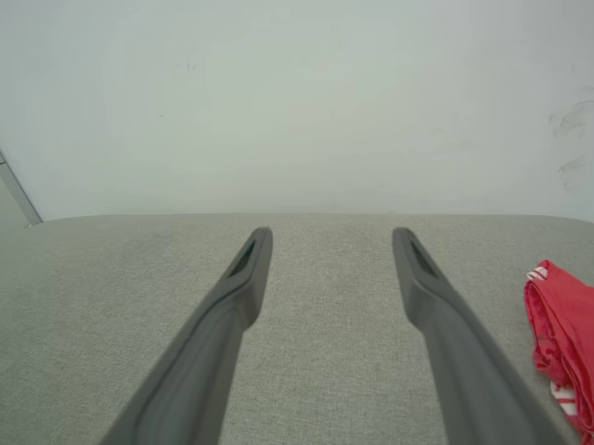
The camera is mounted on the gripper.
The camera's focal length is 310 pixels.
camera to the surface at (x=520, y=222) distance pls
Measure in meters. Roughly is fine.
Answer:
About 0.44 meters
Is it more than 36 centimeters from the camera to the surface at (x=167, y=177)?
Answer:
Yes
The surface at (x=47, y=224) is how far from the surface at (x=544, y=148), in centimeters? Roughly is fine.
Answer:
About 105 centimeters
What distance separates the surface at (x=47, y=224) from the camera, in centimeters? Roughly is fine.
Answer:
About 69 centimeters
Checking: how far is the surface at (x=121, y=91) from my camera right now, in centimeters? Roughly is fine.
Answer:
About 70 centimeters
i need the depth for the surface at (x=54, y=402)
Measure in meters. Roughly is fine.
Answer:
About 0.28 meters
